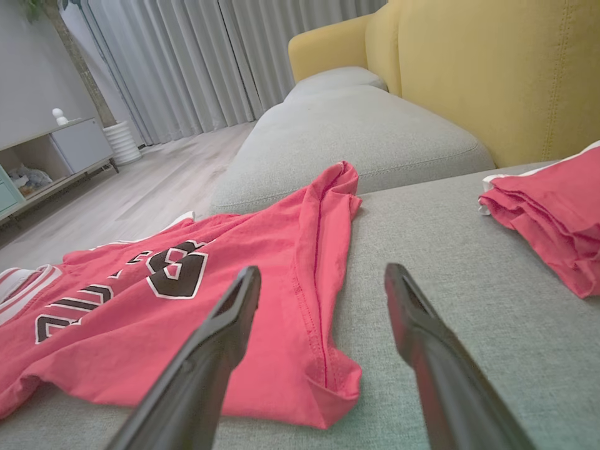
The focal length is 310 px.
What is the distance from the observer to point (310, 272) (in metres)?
0.223

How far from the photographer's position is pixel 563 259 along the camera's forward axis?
0.580ft

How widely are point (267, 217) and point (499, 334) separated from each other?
225mm

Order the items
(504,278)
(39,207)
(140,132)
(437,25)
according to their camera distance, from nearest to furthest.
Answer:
(504,278)
(437,25)
(39,207)
(140,132)

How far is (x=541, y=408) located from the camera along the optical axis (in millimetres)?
123

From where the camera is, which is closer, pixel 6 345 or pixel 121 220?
pixel 6 345

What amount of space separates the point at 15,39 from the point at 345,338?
3.504 metres

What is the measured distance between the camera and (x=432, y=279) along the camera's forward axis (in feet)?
0.676

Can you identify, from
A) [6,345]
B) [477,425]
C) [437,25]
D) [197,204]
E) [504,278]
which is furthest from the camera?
[197,204]

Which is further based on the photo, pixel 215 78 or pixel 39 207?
pixel 215 78

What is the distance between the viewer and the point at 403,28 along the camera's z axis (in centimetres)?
121.7

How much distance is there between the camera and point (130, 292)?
250 millimetres

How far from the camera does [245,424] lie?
0.498 feet

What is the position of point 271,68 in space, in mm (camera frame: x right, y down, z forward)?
(-296, -1651, 3400)

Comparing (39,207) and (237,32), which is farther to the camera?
(237,32)

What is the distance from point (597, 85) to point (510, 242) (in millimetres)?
362

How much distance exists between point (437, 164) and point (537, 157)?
5.99 inches

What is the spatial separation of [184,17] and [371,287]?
153.15 inches

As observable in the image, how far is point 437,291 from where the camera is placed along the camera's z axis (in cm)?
19.6

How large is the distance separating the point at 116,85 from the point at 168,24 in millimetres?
910

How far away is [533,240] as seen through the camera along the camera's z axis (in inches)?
7.74

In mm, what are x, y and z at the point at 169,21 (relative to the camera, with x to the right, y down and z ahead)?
(-1312, -2042, 3276)

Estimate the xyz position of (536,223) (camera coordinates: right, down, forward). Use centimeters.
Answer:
(16.0, -0.1, 19.7)
